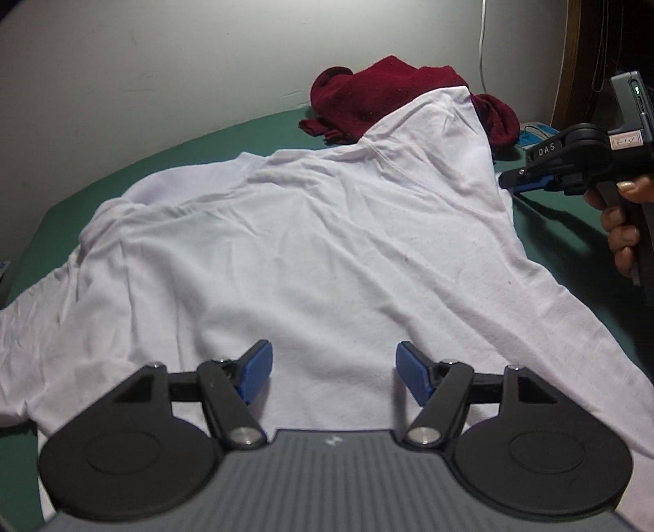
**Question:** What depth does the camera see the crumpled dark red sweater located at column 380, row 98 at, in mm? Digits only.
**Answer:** 360

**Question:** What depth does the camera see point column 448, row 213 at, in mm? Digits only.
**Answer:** 257

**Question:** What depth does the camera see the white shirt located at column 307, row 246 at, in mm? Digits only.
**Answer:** 233

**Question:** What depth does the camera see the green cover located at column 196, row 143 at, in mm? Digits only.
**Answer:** 464

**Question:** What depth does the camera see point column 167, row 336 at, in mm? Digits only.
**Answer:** 183

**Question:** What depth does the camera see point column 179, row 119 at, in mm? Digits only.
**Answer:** 453

